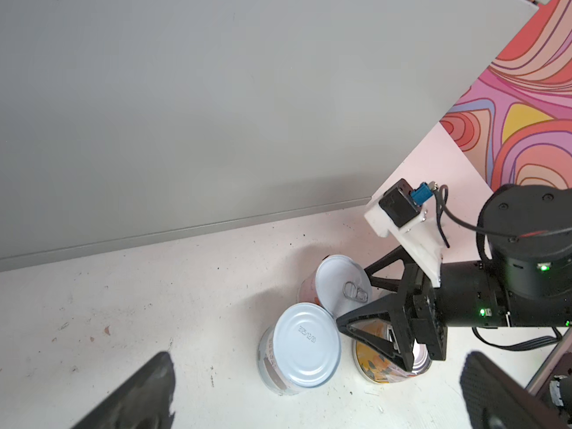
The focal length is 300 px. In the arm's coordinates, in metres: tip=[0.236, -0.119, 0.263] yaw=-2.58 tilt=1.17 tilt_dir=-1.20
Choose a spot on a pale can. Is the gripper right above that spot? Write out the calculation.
Pale can: at (306, 345)
Spot straight below the gripper: (204, 426)
Gap right in the picture ~ 0.077 m
Gap up in the picture ~ 0.060 m
Picture right, in the arm's axes = (cos(yaw), sin(yaw)) = (cos(-2.58), sin(-2.58)) = (-0.846, -0.533)
Picture up, in the arm's axes = (-sin(yaw), cos(yaw)) = (0.533, -0.846)
Move = gap right * picture right + gap up * picture up = 0.077 * (-0.846, -0.533) + 0.060 * (0.533, -0.846) = (-0.033, -0.092) m
New position = tip + move = (0.236, -0.119) + (-0.033, -0.092) = (0.203, -0.211) m
Distance to move = sqrt((-0.033)**2 + (-0.092)**2) = 0.098 m
Lined up (within 0.02 m)? 0.098 >= 0.02, so no
